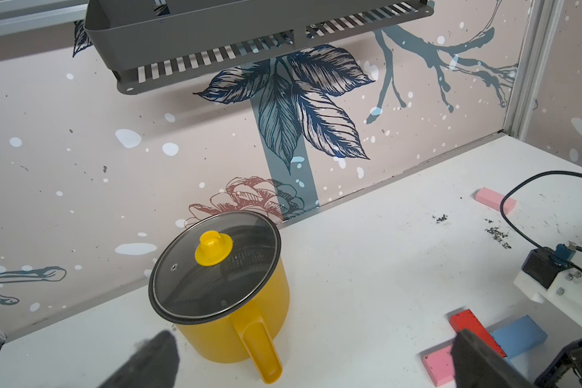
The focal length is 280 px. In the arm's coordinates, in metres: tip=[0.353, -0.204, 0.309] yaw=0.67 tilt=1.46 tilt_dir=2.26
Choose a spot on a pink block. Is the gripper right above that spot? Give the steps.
Pink block: at (437, 362)
Spot straight below the gripper: below the image
Gap right in the image ≈ 0.111 m
Gap up in the image ≈ 0.120 m
Image right, in the arm's axes = (cos(yaw), sin(yaw)) = (cos(0.67), sin(0.67)) = (0.784, 0.621)
Image up, in the arm's axes = (-sin(yaw), cos(yaw)) = (-0.621, 0.784)
Move = gap right × image right + gap up × image up = 0.111 × (0.784, 0.621) + 0.120 × (-0.621, 0.784) = (0.013, 0.163) m
Target = tip + move = (0.353, -0.204) + (0.013, 0.163) = (0.366, -0.041) m
Length of the move = √(0.013² + 0.163²) = 0.164 m
Lined up (within 0.02 m)? 0.164 ≥ 0.02, so no
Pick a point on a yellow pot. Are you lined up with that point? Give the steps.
Yellow pot: at (218, 289)
Spot straight below the gripper: below the image
Gap right in the image ≈ -0.135 m
Gap up in the image ≈ 0.159 m
Image right, in the arm's axes = (cos(yaw), sin(yaw)) = (cos(0.67), sin(0.67)) = (0.784, 0.621)
Image up, in the arm's axes = (-sin(yaw), cos(yaw)) = (-0.621, 0.784)
Move = gap right × image right + gap up × image up = -0.135 × (0.784, 0.621) + 0.159 × (-0.621, 0.784) = (-0.205, 0.041) m
Target = tip + move = (0.353, -0.204) + (-0.205, 0.041) = (0.148, -0.163) m
Length of the move = √((-0.205)² + 0.041²) = 0.209 m
Lined up (within 0.02 m)? 0.209 ≥ 0.02, so no
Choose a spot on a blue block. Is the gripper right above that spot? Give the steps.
Blue block: at (518, 336)
Spot straight below the gripper: below the image
Gap right in the image ≈ 0.217 m
Gap up in the image ≈ 0.140 m
Image right, in the arm's axes = (cos(yaw), sin(yaw)) = (cos(0.67), sin(0.67)) = (0.784, 0.621)
Image up, in the arm's axes = (-sin(yaw), cos(yaw)) = (-0.621, 0.784)
Move = gap right × image right + gap up × image up = 0.217 × (0.784, 0.621) + 0.140 × (-0.621, 0.784) = (0.083, 0.245) m
Target = tip + move = (0.353, -0.204) + (0.083, 0.245) = (0.436, 0.041) m
Length of the move = √(0.083² + 0.245²) = 0.259 m
Lined up (within 0.02 m)? 0.259 ≥ 0.02, so no
